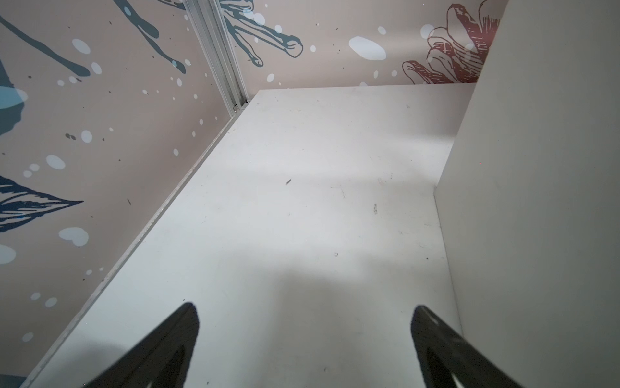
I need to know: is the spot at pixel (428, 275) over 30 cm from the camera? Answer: no
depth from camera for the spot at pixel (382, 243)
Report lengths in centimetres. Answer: Around 19.5 cm.
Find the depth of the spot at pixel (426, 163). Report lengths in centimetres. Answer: Around 24.7 cm.
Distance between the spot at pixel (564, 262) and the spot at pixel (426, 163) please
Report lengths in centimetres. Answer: 18.0 cm
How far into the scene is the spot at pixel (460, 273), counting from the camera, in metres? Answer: I'd estimate 0.155 m.
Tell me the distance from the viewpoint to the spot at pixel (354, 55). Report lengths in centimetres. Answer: Somewhere near 37.8 cm.
